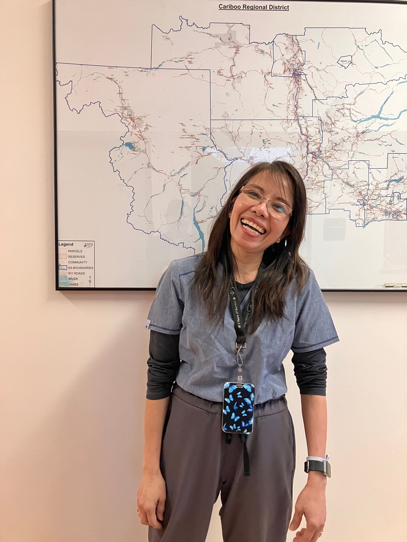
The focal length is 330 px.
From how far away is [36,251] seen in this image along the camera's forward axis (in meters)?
1.34

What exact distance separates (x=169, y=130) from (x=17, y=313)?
3.11 feet

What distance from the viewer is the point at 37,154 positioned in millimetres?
1316

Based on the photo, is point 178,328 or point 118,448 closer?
point 178,328

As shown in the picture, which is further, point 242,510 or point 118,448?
point 118,448

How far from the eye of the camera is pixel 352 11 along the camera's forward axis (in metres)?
1.28

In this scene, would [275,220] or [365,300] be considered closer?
[275,220]

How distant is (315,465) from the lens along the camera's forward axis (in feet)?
3.37

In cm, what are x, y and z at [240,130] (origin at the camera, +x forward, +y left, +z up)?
(129, -14, 54)

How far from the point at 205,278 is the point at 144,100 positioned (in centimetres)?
75

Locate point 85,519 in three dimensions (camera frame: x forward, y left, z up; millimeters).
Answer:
(1400, 495, -1043)

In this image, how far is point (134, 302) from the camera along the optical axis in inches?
53.5

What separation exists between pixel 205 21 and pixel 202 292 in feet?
3.40

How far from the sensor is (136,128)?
1278 millimetres

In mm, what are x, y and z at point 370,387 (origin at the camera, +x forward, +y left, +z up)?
(1406, -702, -489)

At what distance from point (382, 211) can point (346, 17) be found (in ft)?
2.46

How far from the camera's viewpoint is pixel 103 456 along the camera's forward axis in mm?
1393

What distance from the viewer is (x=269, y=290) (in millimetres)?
1005

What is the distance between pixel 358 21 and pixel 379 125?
15.6 inches

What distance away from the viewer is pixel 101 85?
1266 mm

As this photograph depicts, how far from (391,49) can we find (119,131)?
1096 millimetres
